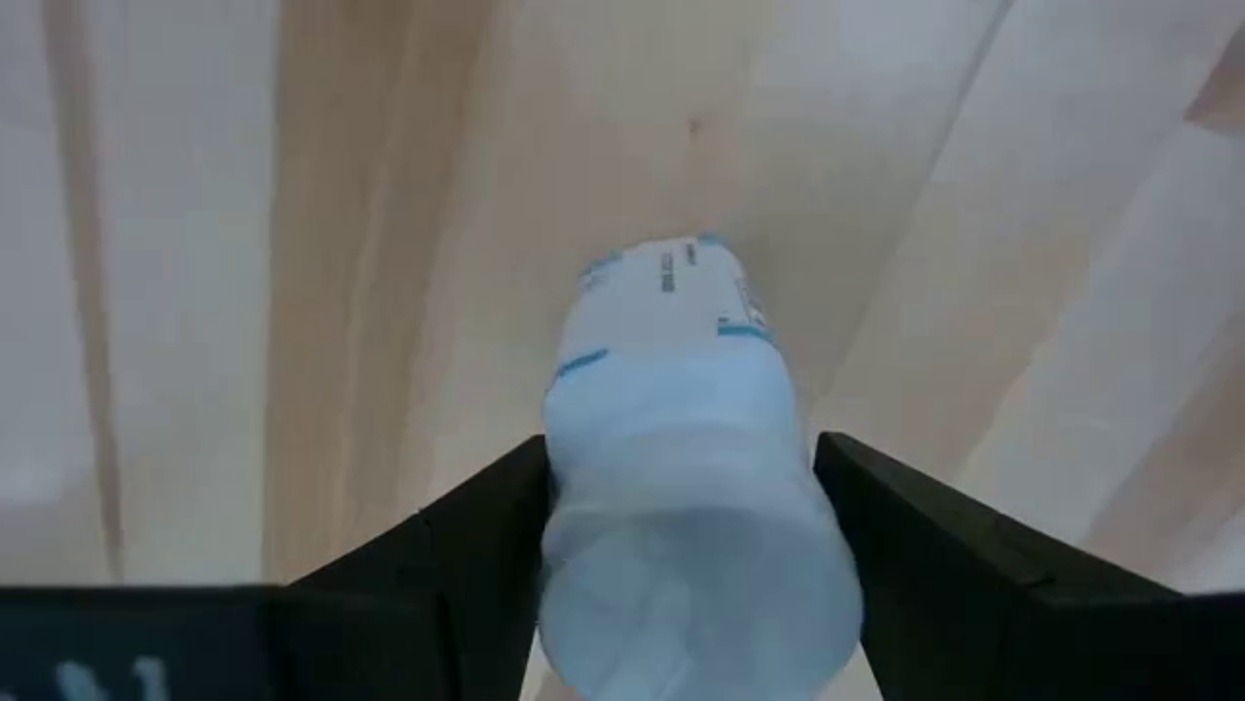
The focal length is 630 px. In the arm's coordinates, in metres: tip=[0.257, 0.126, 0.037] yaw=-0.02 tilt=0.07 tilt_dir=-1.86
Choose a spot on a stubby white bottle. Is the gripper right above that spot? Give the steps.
Stubby white bottle: pixel (685, 452)
Where the gripper would land: (688, 462)
Gap right in the image ~ -0.003 m
Gap up in the image ~ 0.020 m
Image right, in the arm's axes = (cos(yaw), sin(yaw)) = (cos(-0.02), sin(-0.02)) = (1.000, -0.020)
Image up, in the arm's axes = (-sin(yaw), cos(yaw)) = (0.020, 1.000)
Move = gap right * image right + gap up * image up = -0.003 * (1.000, -0.020) + 0.020 * (0.020, 1.000) = (-0.003, 0.020) m
Goal = tip + move = (0.257, 0.126) + (-0.003, 0.020) = (0.254, 0.146) m
Length of the move = sqrt((-0.003)**2 + 0.020**2) = 0.02022 m
Lined up (within 0.02 m)? 0.02022 >= 0.02, so no
